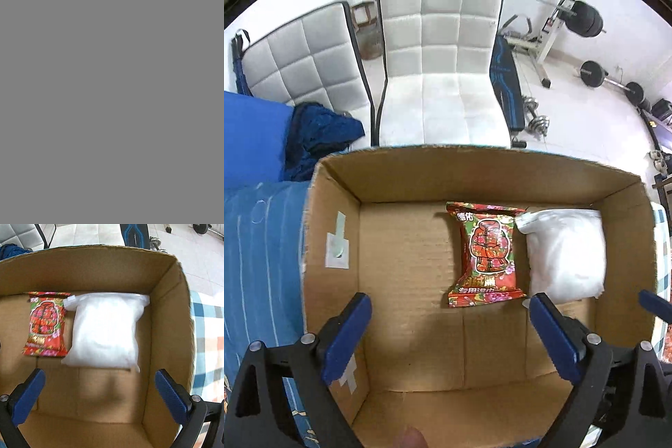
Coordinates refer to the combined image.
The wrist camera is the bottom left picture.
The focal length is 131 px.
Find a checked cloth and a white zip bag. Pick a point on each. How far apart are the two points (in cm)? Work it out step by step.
Checked cloth: pixel (212, 336), depth ≈ 21.3 cm
White zip bag: pixel (107, 330), depth ≈ 15.7 cm
Offset in the image plane ≈ 24.0 cm
Depth offset = 21.3 − 15.7 = 5.6 cm
Straight-line distance = √(offset in the image plane² + depth offset²) = √(24.0² + 5.6²) = 24.6 cm
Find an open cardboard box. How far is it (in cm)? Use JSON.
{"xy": [169, 306], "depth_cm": 15.3}
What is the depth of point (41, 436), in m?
0.140
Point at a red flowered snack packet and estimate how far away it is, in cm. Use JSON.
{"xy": [46, 325], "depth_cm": 19.1}
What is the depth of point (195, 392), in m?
0.202
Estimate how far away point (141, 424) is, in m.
0.192
